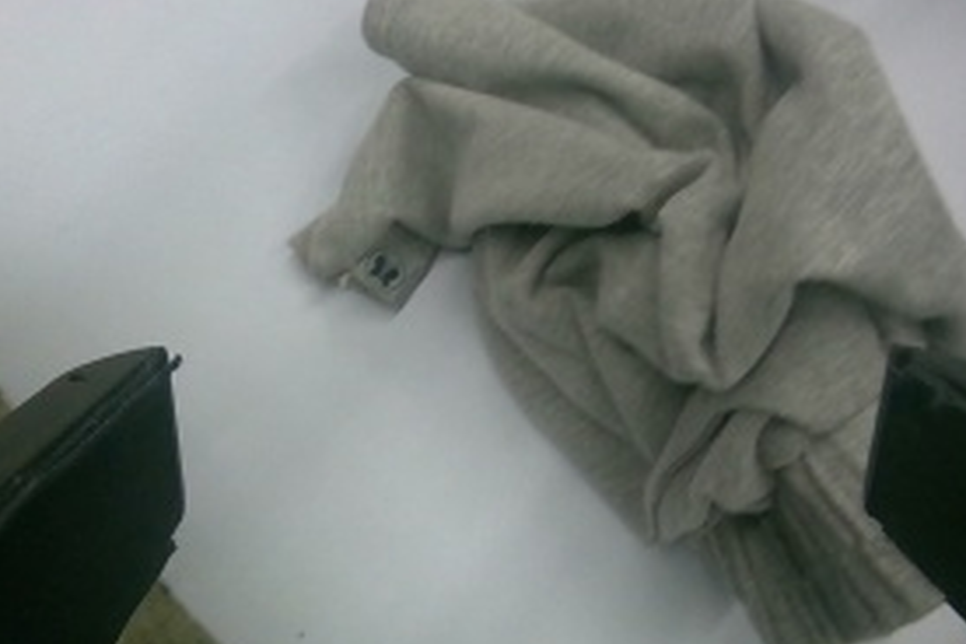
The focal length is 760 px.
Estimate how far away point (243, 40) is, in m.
0.342
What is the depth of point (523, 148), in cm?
22.9
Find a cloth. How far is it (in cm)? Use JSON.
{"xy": [642, 134], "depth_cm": 22.4}
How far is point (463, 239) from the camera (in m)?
0.283
